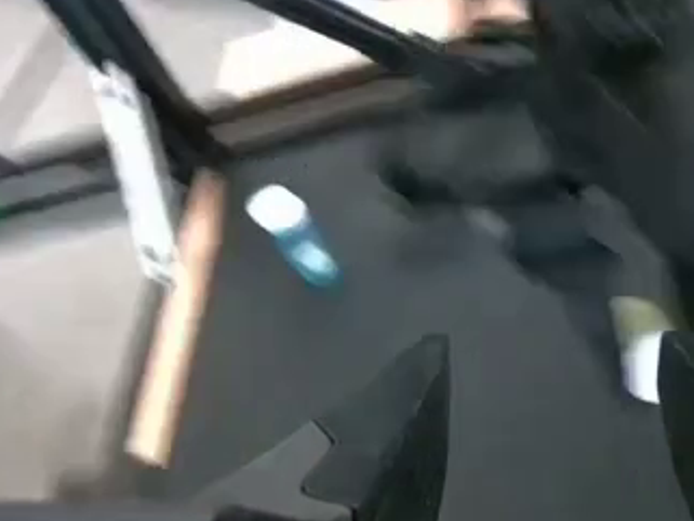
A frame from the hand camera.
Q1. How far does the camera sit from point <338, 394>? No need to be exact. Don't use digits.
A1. forty centimetres

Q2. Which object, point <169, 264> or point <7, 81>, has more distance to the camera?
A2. point <7, 81>

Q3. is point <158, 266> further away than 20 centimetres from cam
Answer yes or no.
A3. yes

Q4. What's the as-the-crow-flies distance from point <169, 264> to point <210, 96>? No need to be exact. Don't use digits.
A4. eighteen centimetres

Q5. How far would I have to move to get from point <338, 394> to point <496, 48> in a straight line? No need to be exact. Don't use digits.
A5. twenty-nine centimetres

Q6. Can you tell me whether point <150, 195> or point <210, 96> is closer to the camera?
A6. point <150, 195>

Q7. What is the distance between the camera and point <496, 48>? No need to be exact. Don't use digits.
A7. fifty-two centimetres

